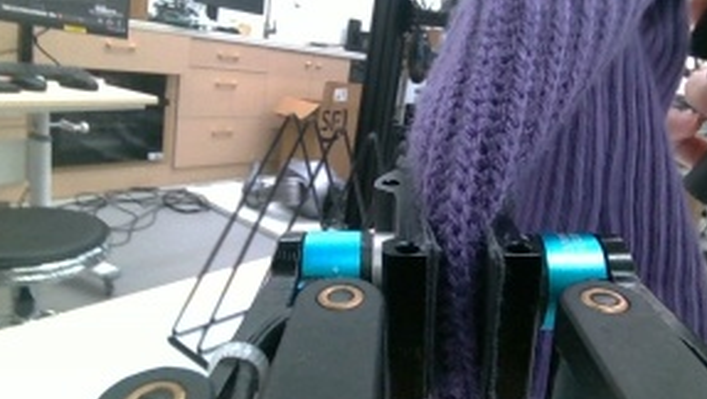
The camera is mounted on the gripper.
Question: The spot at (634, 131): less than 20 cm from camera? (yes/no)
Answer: yes

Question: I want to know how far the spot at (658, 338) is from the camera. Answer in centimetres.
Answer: approximately 6.2 cm

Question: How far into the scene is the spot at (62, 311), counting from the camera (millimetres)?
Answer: approximately 1666 mm

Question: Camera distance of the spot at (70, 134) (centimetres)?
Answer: approximately 257.5 cm

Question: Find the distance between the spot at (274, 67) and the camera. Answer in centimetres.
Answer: approximately 334.4 cm

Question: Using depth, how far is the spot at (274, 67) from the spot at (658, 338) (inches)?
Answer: approximately 134.9 in

